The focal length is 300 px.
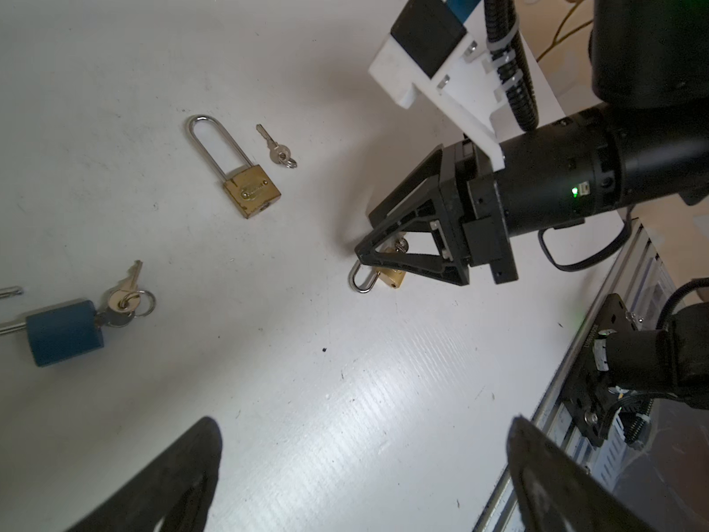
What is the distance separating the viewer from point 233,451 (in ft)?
0.59

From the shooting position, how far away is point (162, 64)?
214 mm

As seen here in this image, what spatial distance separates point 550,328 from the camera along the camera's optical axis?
335mm

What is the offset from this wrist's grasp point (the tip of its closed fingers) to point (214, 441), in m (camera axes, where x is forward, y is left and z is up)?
(-0.002, 0.046, 0.001)

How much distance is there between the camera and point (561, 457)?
0.07 meters

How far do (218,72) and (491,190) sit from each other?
0.22 meters

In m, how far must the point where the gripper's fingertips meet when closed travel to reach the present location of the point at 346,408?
0.13

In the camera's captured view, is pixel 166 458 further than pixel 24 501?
No

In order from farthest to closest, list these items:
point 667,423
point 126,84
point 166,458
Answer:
point 667,423
point 126,84
point 166,458

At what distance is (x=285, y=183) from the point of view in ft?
0.77

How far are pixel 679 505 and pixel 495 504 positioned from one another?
32.9 cm

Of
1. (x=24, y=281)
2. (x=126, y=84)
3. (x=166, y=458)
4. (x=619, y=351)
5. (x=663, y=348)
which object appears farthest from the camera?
(x=619, y=351)

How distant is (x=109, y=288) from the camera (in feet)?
0.57

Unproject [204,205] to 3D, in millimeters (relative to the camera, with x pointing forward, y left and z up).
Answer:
(204, 101, 38)

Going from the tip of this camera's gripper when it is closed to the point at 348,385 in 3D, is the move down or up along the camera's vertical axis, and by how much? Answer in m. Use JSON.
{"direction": "down", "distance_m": 0.031}

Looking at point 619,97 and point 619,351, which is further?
point 619,351

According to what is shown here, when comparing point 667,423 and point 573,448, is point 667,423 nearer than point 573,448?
No

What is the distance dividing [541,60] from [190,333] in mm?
684

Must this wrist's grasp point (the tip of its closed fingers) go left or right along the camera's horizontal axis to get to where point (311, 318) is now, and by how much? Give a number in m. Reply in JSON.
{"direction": "left", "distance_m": 0.034}

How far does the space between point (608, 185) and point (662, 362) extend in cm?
26.6

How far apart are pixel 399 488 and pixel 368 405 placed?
0.06 metres

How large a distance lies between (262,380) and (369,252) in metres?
0.11

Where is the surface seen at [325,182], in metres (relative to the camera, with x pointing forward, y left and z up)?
(0.249, 0.024, 0.065)

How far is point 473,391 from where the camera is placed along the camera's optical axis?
0.877 ft

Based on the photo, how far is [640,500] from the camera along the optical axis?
1.087 feet

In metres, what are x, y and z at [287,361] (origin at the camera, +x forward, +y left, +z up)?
(0.205, 0.045, -0.061)

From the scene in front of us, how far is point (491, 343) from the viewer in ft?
0.95
